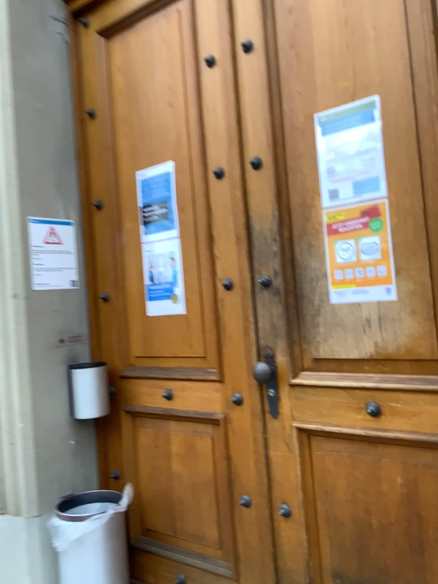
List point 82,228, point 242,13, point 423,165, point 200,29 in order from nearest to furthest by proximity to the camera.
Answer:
point 423,165, point 242,13, point 200,29, point 82,228

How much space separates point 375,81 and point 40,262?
1.46 meters

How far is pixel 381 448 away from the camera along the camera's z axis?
1.65m

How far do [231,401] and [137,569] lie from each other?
0.89 m

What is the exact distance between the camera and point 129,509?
92.8 inches

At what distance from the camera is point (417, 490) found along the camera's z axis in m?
1.58

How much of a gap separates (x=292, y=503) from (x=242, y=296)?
0.71 metres

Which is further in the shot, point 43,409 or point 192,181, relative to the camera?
point 43,409

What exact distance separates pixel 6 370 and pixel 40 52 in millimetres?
1335

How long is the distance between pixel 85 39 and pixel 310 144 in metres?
1.33

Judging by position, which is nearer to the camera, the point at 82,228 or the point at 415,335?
the point at 415,335

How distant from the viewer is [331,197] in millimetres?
1708

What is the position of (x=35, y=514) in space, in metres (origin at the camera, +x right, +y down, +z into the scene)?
(-0.72, 0.88, 2.24)

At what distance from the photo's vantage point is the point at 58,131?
239cm

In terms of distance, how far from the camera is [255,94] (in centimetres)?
185

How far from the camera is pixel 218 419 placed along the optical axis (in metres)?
2.04

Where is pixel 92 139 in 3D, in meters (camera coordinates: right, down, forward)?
(-0.56, -0.68, 2.44)

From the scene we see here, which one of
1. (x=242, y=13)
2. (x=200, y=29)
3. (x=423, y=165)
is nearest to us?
(x=423, y=165)

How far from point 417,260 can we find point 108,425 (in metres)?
1.53

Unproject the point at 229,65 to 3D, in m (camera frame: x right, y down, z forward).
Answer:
(0.04, -0.81, 1.95)

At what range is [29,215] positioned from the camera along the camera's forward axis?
2260mm

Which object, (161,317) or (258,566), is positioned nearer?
(258,566)

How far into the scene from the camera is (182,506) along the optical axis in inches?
86.7
